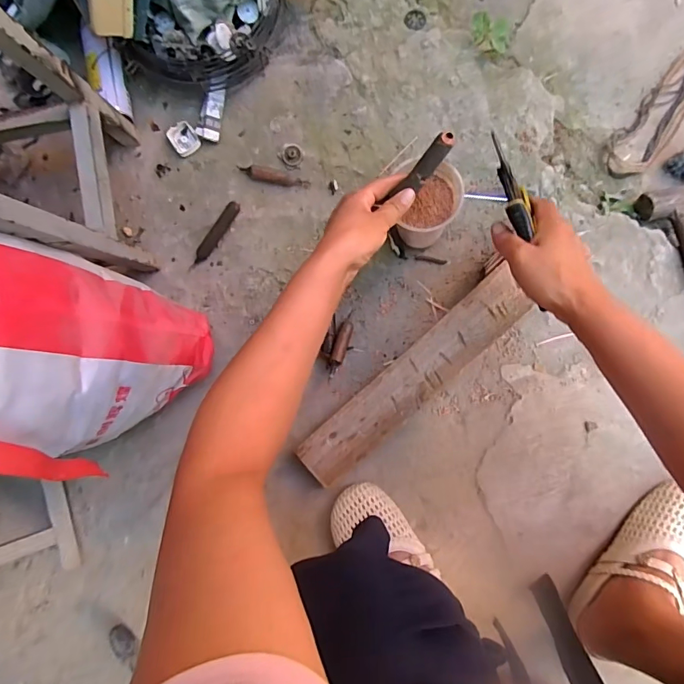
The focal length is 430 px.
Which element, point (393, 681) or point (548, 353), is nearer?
point (393, 681)

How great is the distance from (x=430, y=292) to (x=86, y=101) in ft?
1.668

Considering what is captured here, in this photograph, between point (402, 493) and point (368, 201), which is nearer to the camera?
point (368, 201)

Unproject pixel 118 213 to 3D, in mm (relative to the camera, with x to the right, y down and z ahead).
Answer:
(-338, -194, 653)

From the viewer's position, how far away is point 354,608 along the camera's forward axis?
247 millimetres

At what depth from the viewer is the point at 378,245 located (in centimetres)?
42.4

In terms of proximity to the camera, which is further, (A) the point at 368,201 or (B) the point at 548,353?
(B) the point at 548,353

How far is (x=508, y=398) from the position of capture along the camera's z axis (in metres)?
0.608

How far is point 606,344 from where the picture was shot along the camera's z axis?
345 mm

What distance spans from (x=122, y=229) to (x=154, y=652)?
596 mm

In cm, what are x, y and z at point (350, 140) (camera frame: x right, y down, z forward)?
(1.3, -29.8, 63.6)

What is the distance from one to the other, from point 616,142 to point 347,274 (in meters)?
0.508

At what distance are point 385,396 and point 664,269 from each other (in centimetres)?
42.5

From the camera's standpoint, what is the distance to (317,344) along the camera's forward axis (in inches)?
15.27

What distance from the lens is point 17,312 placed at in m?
0.376

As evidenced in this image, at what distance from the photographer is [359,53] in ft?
2.091

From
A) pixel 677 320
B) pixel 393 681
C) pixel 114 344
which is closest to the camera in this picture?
pixel 393 681

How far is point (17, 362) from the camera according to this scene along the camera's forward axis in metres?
0.366

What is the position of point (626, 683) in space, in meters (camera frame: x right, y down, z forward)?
(0.381, 0.457, 0.577)

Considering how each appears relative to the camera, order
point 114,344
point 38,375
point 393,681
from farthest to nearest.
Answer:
point 114,344, point 38,375, point 393,681

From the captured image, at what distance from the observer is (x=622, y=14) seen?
0.645 metres

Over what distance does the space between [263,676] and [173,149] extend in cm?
66.4

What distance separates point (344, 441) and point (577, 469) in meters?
0.318
